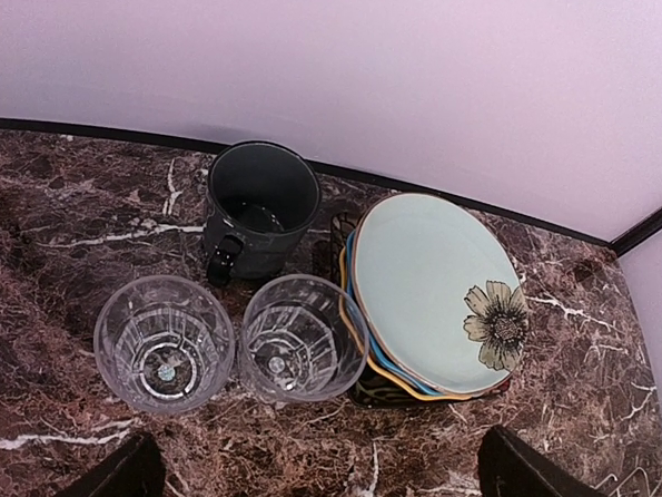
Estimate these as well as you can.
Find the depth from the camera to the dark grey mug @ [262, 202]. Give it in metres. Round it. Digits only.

0.36

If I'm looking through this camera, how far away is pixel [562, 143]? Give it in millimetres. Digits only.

446

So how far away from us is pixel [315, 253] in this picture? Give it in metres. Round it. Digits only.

0.37

